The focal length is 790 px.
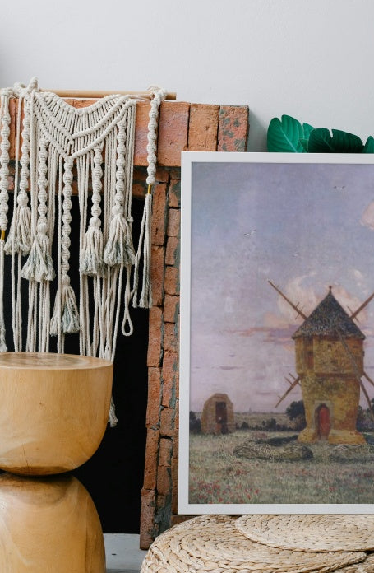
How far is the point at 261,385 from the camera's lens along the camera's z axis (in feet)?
6.59

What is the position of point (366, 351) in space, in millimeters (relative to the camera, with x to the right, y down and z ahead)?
(453, 165, 1994)

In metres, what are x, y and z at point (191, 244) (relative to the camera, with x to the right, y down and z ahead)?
(0.01, -0.11, 2.01)

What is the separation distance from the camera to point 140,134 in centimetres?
217

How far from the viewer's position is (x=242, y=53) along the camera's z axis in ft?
7.80

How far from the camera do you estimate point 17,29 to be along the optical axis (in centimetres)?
240

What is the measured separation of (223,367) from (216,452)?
0.70ft

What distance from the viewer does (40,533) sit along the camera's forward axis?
5.96ft

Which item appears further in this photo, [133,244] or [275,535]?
[133,244]

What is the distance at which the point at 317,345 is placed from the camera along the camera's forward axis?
2.00 meters

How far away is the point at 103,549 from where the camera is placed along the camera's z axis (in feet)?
6.41

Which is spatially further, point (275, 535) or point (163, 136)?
point (163, 136)

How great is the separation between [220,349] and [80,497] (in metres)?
0.49

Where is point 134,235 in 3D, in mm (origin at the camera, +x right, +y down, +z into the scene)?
(-155, -150, 2344)

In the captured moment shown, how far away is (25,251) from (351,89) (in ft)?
3.57

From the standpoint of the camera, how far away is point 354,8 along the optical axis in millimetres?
2362

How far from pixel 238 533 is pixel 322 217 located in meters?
0.79

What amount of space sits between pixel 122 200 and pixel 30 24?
2.25ft

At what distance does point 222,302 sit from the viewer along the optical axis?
2.01 metres

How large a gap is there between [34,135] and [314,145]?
76 centimetres
